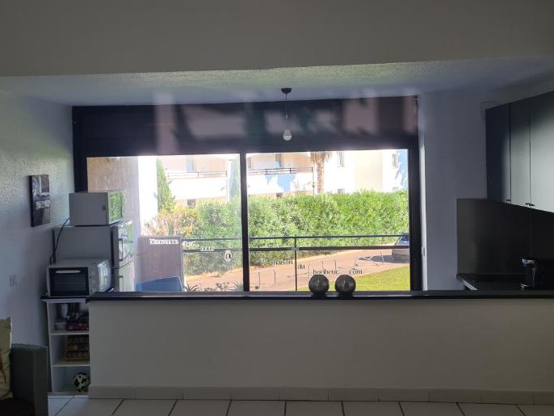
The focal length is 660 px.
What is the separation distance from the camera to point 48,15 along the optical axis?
4.20 meters

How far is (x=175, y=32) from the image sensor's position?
4.16 m

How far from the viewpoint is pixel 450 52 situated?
413 cm

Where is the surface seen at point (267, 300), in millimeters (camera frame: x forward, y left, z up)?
(4388, 63, -613)

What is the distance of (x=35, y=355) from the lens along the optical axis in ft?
10.7

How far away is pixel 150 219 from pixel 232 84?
7.66 ft

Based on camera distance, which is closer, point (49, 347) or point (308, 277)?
point (49, 347)

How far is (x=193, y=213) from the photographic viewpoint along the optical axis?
669 centimetres

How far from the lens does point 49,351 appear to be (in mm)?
5677

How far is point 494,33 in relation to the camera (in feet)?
13.4

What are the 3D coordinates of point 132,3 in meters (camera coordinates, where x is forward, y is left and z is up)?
(4.16, 0.92, 1.31)

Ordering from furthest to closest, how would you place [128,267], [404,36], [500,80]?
[128,267]
[500,80]
[404,36]

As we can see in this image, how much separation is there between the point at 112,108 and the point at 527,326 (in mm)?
4300

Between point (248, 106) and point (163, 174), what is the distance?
3.63 feet

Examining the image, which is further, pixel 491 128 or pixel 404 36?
pixel 491 128

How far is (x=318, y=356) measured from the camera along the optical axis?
4.39 m

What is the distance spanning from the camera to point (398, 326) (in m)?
4.37

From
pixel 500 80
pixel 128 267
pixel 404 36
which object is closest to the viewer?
pixel 404 36

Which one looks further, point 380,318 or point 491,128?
point 491,128

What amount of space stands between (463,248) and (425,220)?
43 cm

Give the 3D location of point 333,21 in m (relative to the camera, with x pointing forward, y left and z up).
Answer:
(4.13, -0.35, 1.17)

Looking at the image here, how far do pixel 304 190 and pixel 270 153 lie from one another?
50 cm

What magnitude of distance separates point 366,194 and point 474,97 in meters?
1.36
